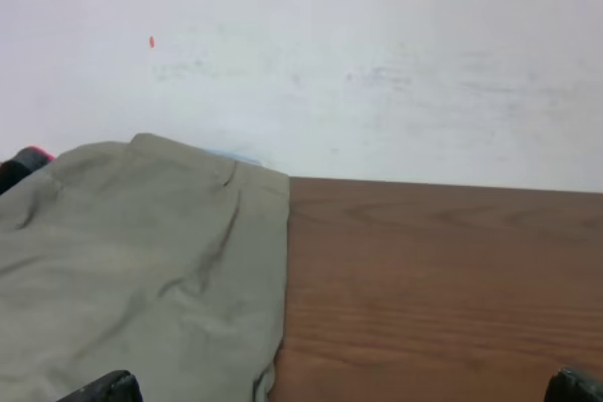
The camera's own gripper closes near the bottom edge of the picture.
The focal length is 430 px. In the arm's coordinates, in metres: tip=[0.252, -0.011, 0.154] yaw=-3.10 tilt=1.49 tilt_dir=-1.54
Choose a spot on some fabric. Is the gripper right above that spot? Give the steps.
Fabric: at (110, 271)
Spot straight below the gripper: below the image
Offset right in the image ~ -0.166 m
Offset up in the image ~ 0.202 m
Image right, in the arm's axes = (cos(yaw), sin(yaw)) = (cos(-3.10), sin(-3.10)) = (-0.999, -0.042)
Image up, in the arm's axes = (-sin(yaw), cos(yaw)) = (0.042, -0.999)
Move = offset right * image right + offset up * image up = -0.166 * (-0.999, -0.042) + 0.202 * (0.042, -0.999) = (0.174, -0.195) m
Target = tip + move = (0.252, -0.011) + (0.174, -0.195) = (0.426, -0.206) m
Length of the move = sqrt(0.174**2 + (-0.195)**2) = 0.261 m
Lined up (within 0.02 m)? 0.261 >= 0.02, so no
